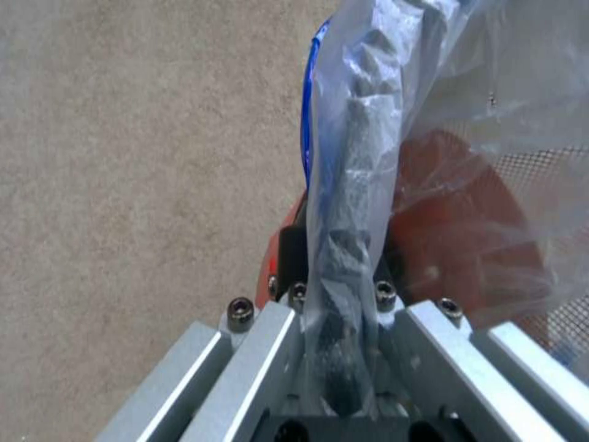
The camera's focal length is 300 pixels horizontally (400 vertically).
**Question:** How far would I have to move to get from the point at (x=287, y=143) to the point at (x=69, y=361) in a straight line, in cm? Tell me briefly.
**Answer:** Estimated: 36.9 centimeters.

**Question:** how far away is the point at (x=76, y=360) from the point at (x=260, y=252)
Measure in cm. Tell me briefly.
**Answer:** roughly 24.3 centimeters

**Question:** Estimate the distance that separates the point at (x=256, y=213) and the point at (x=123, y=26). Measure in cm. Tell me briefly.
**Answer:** approx 34.1 centimeters

